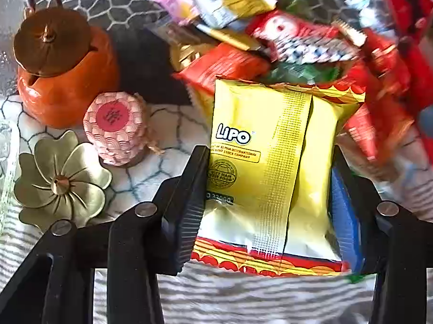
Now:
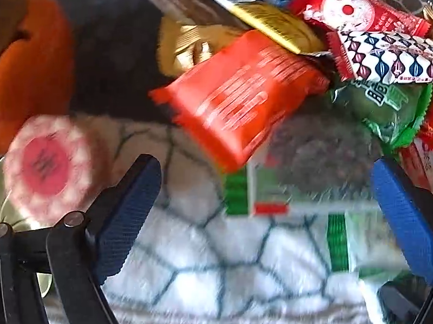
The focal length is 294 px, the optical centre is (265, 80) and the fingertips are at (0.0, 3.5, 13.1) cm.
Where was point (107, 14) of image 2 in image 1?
[129, 46]
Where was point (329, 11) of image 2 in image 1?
[269, 30]
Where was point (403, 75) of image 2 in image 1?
[309, 57]
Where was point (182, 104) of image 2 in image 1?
[190, 78]
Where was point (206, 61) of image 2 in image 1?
[200, 58]
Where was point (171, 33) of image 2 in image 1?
[175, 50]
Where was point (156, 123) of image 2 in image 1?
[170, 104]
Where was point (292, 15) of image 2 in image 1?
[247, 35]
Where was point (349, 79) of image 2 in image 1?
[277, 61]
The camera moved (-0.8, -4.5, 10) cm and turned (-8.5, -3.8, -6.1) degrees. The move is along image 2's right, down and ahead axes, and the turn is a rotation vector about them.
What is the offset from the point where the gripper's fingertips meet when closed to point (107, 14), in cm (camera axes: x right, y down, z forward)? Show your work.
In image 1: (129, 46)
Lens distortion: significant, but it mostly cancels in the depth
Corrected for the turn = (129, 46) rotated by (8.5, 3.8, 6.1) degrees = (155, -11)
Disparity in x = 155 - 107 = 48 px
Pixels from centre = 155 - 265 = -110 px
Depth = (focal length * move right - pixels from centre * move ahead) / disparity = (294 * (-0.8) - (-110) * 10) / 48 = (-235.2 - (-1100)) / 48 = 864.8 / 48 = 18.0 cm
Right of the camera ~ -11.0 cm
Down from the camera ~ -4.6 cm
From the fingertips = (right, down, depth) - fingertips = (-11.0, -4.6, 18.0) - (0.0, 3.5, 13.1) = (-11.0, -8.1, 4.9) cm
Is that point where the fingertips would close? no
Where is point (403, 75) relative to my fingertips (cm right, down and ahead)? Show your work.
In image 1: (309, 57)
Lens distortion: too large to triangulate
Depth ~ 12.3 cm
Right of the camera ~ 6.3 cm
Down from the camera ~ -0.2 cm
From the fingertips = (right, down, depth) - fingertips = (6.3, -0.2, 12.3) - (0.0, 3.5, 13.1) = (6.3, -3.7, -0.8) cm
Is that point where the fingertips would close? no
